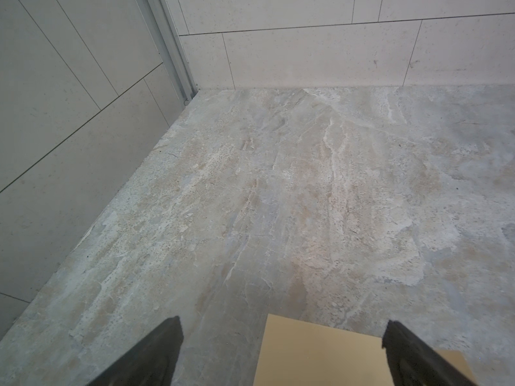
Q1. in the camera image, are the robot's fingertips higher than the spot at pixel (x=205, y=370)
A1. Yes.

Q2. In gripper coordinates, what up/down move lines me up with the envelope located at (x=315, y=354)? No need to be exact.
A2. Down 6 centimeters.

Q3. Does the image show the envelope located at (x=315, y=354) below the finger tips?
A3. Yes.

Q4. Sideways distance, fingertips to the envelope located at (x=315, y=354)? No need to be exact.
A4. Right 2 centimeters.

